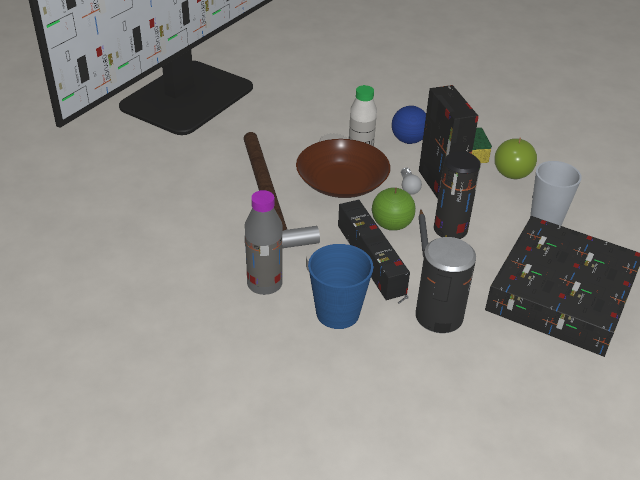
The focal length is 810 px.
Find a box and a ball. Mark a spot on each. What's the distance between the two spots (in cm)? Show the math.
Box: at (564, 284), depth ≈ 110.3 cm
Ball: at (409, 124), depth ≈ 138.8 cm
Gap in the image plane ≈ 31.5 cm
Depth gap = 138.8 - 110.3 = 28.5 cm
Distance = sqrt(gap in the image plane^2 + depth gap^2) = sqrt(31.5^2 + 28.5^2) = 42.5 cm
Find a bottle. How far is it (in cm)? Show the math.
Pixel: (363, 115)
Opposite edges: (361, 141), (365, 85)
Apparent size = sqrt((365 - 361)^2 + (141 - 85)^2) = 56 px
Real size ≈ 9.5 cm
Depth = focal length * real size / apparent size = 810 * 9.5 / 56 = 137.4 cm
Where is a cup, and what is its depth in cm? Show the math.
Pixel: (339, 272)
Opposite edges: (340, 244), (340, 328)
Apparent size = 328 - 244 = 84 px
Real size ≈ 11.3 cm
Depth = focal length * real size / apparent size = 810 * 11.3 / 84 = 109.0 cm
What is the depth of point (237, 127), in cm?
146.0
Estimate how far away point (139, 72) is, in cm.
138.2
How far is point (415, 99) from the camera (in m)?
1.550
